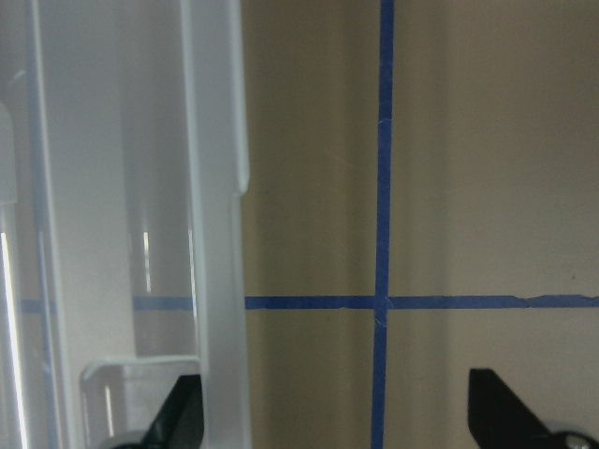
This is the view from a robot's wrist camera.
Along the camera's viewing axis, the spot at [524, 335] is 34 cm out.
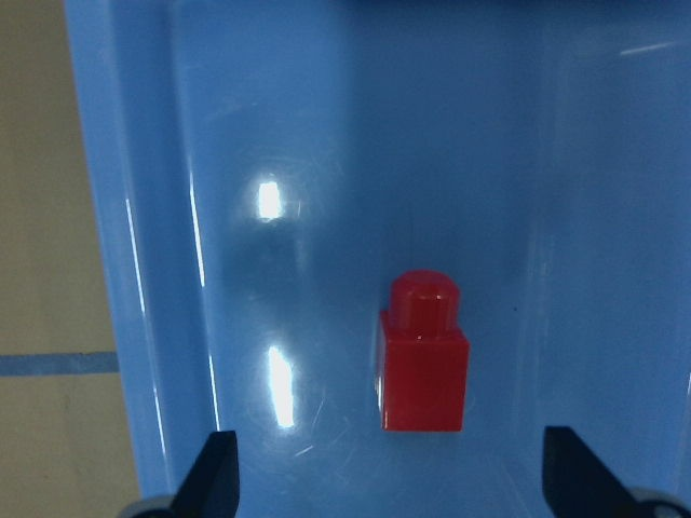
Along the camera's viewing axis, the spot at [207, 369] is 21 cm out.
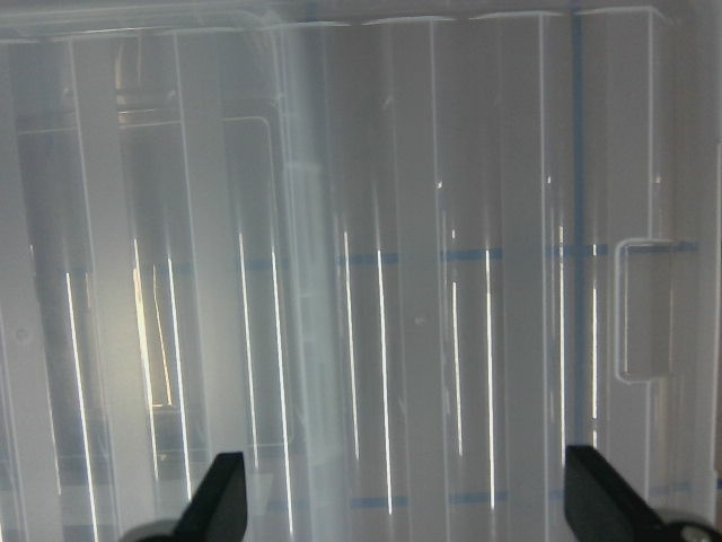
Along the camera's viewing axis, the spot at [197, 522] is 11 cm out.
